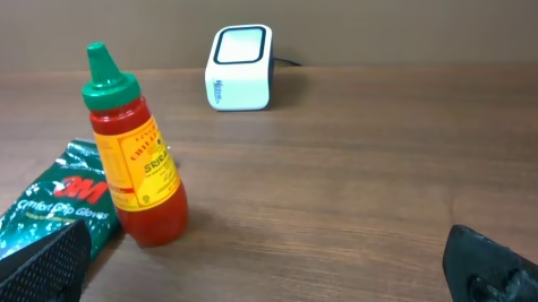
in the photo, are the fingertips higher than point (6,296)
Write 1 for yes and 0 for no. 1
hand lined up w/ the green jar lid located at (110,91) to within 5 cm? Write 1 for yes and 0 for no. 0
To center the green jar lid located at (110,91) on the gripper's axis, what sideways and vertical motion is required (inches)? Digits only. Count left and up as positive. [4.5, -1.1]
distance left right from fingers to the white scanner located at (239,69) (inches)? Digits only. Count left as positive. 1.6
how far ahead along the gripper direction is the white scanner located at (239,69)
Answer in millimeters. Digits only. 411
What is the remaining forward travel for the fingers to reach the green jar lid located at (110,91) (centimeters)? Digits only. 17.1
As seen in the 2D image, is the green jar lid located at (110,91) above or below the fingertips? above
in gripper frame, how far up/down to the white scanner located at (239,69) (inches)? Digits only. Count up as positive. -3.6
